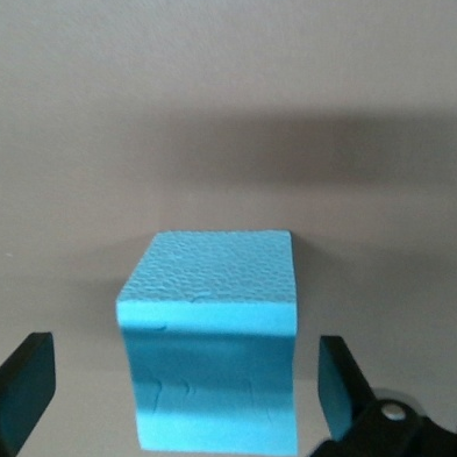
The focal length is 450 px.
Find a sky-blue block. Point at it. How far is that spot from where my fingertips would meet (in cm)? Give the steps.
Where the fingertips would meet: pixel (190, 345), depth ≈ 16.4 cm
Sky-blue block: pixel (208, 301), depth ≈ 15.4 cm
Forward = object depth - fingertip depth = 15.4 - 16.4 = -1.0 cm
Right of the fingertips ≈ 0.7 cm
Down from the fingertips ≈ -1.9 cm
Straight-line distance = sqrt(forward^2 + right^2 + down^2) = sqrt((-1.0)^2 + 0.7^2 + (-1.9)^2) = 2.3 cm
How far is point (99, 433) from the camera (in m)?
0.249
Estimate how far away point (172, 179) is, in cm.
20.3
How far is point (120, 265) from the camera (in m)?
0.217
